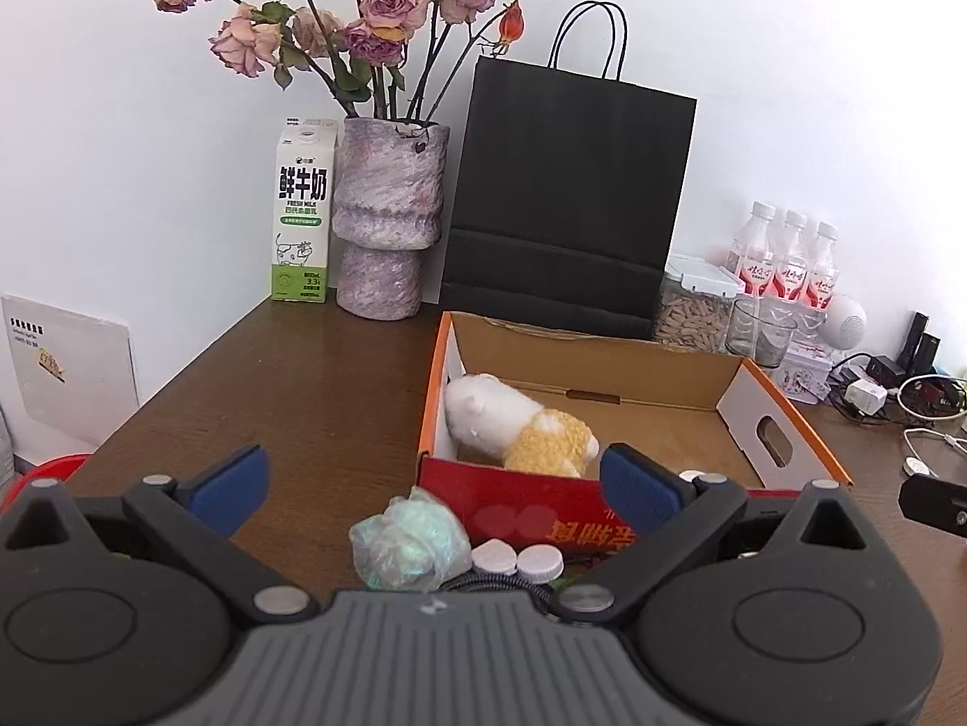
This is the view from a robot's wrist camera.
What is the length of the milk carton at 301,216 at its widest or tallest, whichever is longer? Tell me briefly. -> 233mm.
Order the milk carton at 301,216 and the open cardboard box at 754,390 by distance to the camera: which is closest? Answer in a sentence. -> The open cardboard box is closer to the camera.
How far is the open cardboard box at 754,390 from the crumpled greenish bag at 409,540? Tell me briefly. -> Close to 397mm.
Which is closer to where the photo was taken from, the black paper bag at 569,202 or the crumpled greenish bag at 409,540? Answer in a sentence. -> The crumpled greenish bag is nearer the lens.
